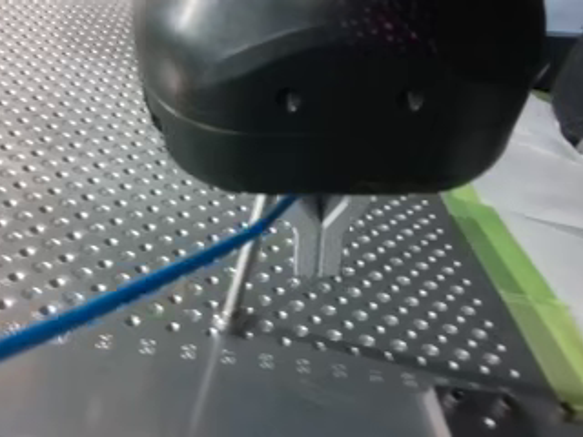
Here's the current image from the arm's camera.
What's the distance to the thin metal post near column 241, row 268 from the camera position (meters)? Use a full sentence.

The estimated depth of the thin metal post near column 241, row 268 from the camera is 0.272 m.

What's the distance to the spot at pixel column 476, row 352 from the camera position (meters)? Use a full sentence.

The estimated depth of the spot at pixel column 476, row 352 from the camera is 0.334 m.

What's the distance to the spot at pixel column 19, row 363 from the camera position (meters)? Use a full sentence.

The estimated depth of the spot at pixel column 19, row 363 from the camera is 0.239 m.

What's the distance to the spot at pixel column 259, row 370 from the camera position (meters)? Use a full sentence.

The estimated depth of the spot at pixel column 259, row 370 from the camera is 0.274 m.

What's the distance to the spot at pixel column 255, row 272 from the camera position (meters)? Use a full sentence.

The estimated depth of the spot at pixel column 255, row 272 from the camera is 0.335 m.

What's the distance to the spot at pixel column 321, row 355 from the camera position (meters)? Use a full sentence.

The estimated depth of the spot at pixel column 321, row 355 from the camera is 0.294 m.

What's the depth of the spot at pixel column 115, row 257 in this frame (meters)? Use a full sentence.

The distance from the camera to the spot at pixel column 115, row 257 is 0.311 m.

